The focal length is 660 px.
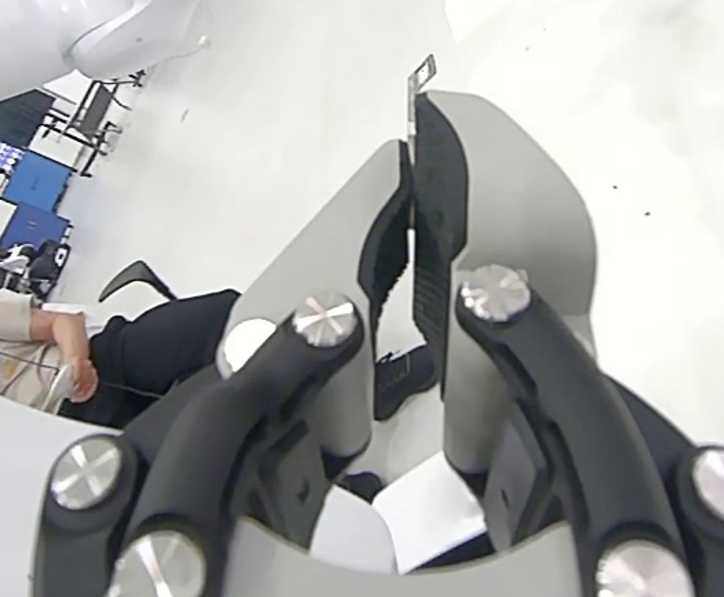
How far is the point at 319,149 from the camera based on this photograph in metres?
2.802

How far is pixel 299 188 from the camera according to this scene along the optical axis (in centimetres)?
281.4

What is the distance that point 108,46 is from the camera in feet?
1.597

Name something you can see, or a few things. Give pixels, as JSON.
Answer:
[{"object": "key", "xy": [419, 88]}]

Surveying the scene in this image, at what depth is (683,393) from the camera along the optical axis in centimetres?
30.3

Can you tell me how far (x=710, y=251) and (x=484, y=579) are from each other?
0.289 metres

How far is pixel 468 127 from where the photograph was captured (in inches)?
4.22

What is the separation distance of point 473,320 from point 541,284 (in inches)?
0.68

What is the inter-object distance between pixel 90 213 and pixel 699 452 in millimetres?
5696

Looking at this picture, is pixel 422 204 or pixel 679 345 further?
pixel 679 345

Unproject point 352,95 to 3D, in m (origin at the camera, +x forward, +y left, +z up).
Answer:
(2.755, 0.015, 0.861)

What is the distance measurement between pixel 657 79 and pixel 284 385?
36.2 cm

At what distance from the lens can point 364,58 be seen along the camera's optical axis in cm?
277.8

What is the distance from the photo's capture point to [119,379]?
4.857ft

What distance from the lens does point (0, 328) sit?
1420 millimetres

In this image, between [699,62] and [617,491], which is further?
[699,62]

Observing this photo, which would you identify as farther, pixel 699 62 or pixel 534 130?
pixel 534 130

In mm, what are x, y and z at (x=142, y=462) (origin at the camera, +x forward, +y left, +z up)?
(79, 24, -18)
